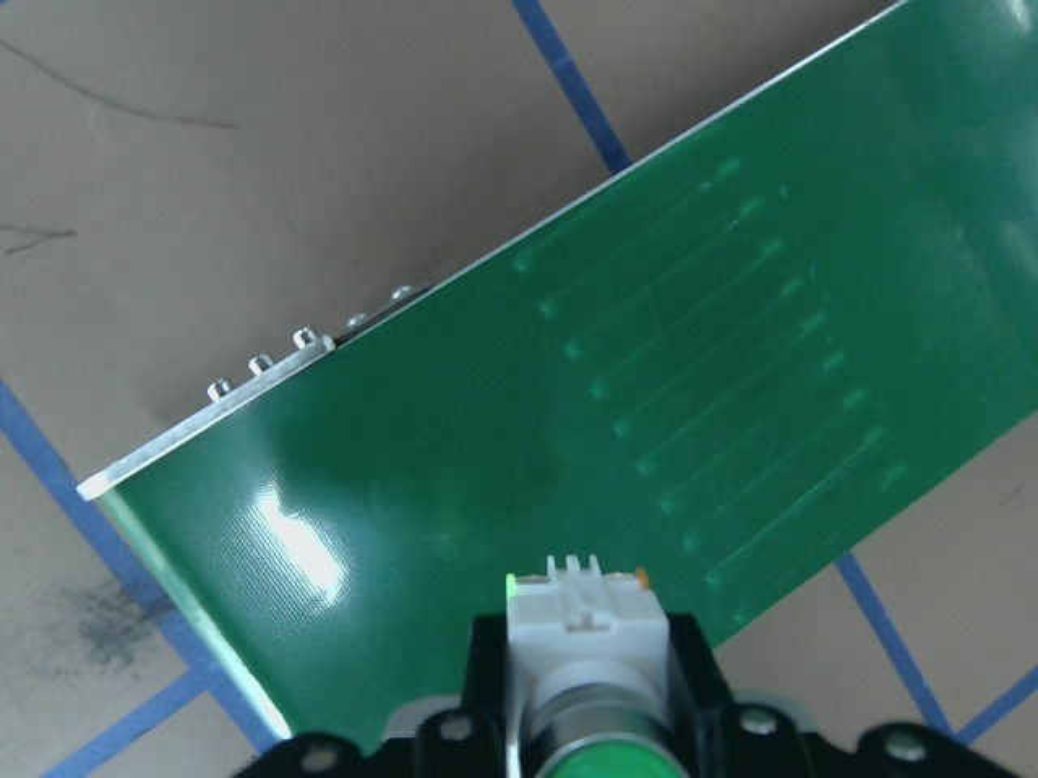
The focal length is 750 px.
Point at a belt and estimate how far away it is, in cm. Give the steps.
Pixel: (681, 406)
Opposite edges: (546, 223), (769, 605)
Apparent size = √((769 - 546)² + (605 - 223)²) = 442 px
Physical size ≈ 14.9 cm
Depth = focal length · physical size / apparent size = 750 · 14.9 / 442 = 25.3 cm
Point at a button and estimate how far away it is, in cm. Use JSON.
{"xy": [589, 665], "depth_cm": 14.0}
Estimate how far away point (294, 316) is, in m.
0.285
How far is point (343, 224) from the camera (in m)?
0.287
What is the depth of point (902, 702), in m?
0.352
